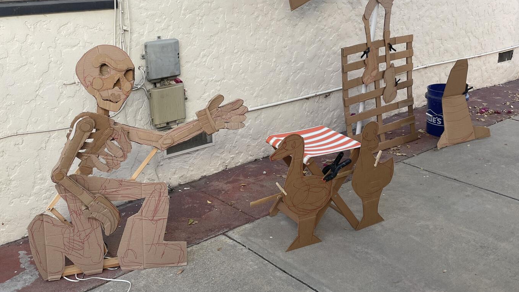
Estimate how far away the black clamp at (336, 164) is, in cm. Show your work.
Opposite edges: (325, 181), (349, 158)
Real size ≈ 24.6 cm
Size in the image = √((349 - 325)² + (181 - 158)²) = 33 px
Focal length ≈ 480 px
Depth = focal length · real size / size in the image = 480 · 24.6 / 33 = 357.8 cm
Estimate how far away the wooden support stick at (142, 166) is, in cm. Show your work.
Opposite edges: (156, 148), (131, 180)
Real size ≈ 28.8 cm
Size in the image = √((156 - 131)² + (180 - 148)²) = 41 px
Depth = focal length · real size / size in the image = 480 · 28.8 / 41 = 337.2 cm
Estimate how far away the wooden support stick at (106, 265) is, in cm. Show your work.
Opposite edges: (63, 270), (118, 261)
Real size ≈ 37.6 cm
Size in the image = √((118 - 63)² + (270 - 261)²) = 56 px
Depth = focal length · real size / size in the image = 480 · 37.6 / 56 = 322.3 cm
